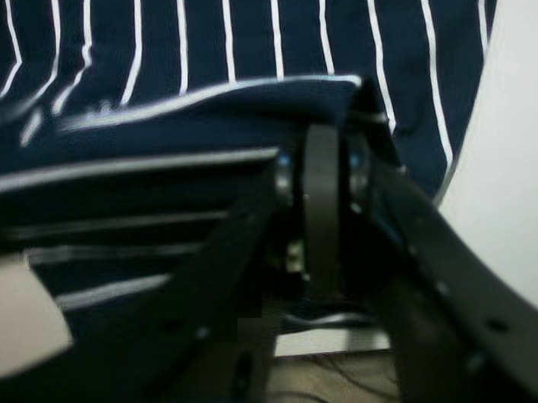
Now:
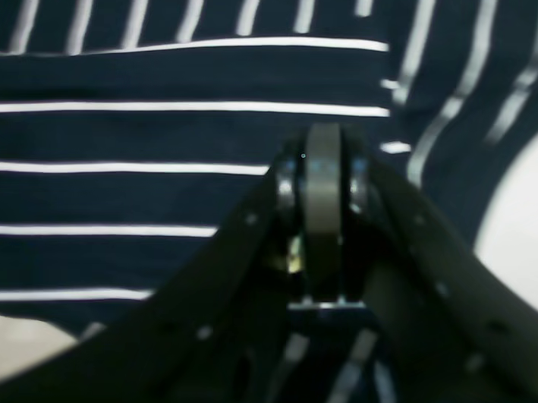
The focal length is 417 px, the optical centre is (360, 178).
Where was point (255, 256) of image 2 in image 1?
on the gripper
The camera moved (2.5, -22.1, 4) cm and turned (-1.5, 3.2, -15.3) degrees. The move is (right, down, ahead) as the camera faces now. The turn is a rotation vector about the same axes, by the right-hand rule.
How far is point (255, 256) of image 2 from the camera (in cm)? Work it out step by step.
Match in image 1: it moves with the camera, so can't triangulate
Depth by eye ≈ 7.3 cm
